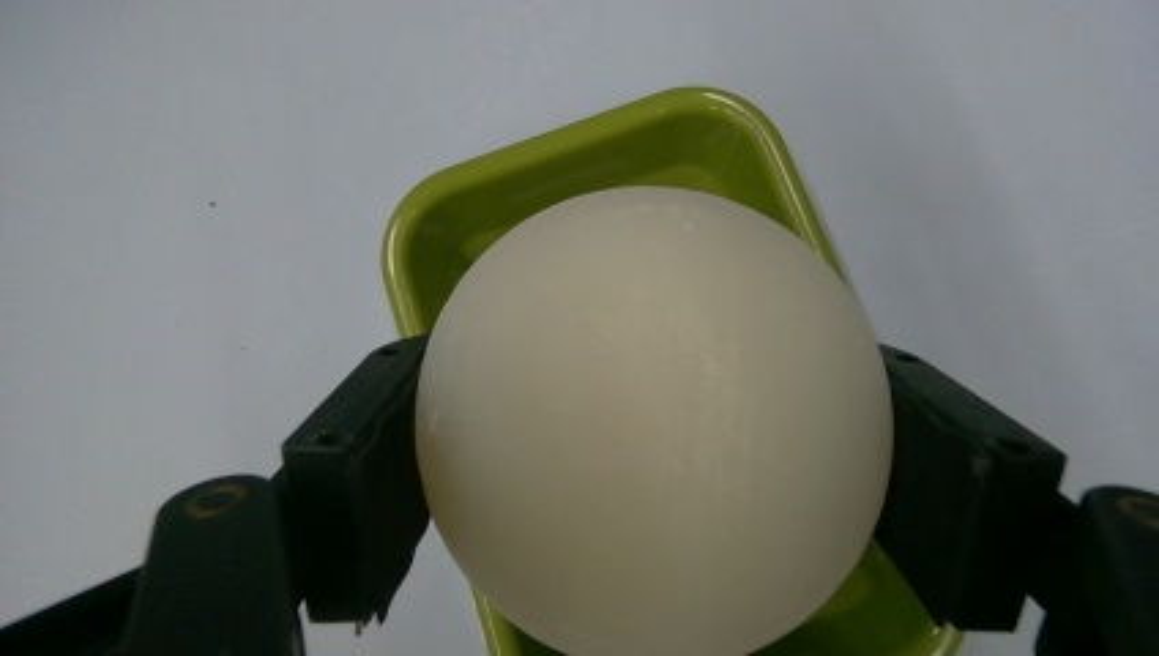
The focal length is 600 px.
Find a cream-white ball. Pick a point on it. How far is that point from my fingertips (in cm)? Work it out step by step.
Where the fingertips would meet: at (625, 362), depth ≈ 11.2 cm
Cream-white ball: at (654, 427), depth ≈ 7.0 cm
Forward = object depth - fingertip depth = 7.0 - 11.2 = -4.2 cm
Right of the fingertips ≈ 0.0 cm
Down from the fingertips ≈ 0.5 cm
Total distance = √(forward² + right² + down²) = √((-4.2)² + 0.0² + 0.5²) = 4.2 cm
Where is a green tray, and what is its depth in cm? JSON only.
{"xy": [690, 140], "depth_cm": 13.8}
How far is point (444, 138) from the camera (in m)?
0.175
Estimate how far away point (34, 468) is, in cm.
16.9
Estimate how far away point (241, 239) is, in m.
0.176
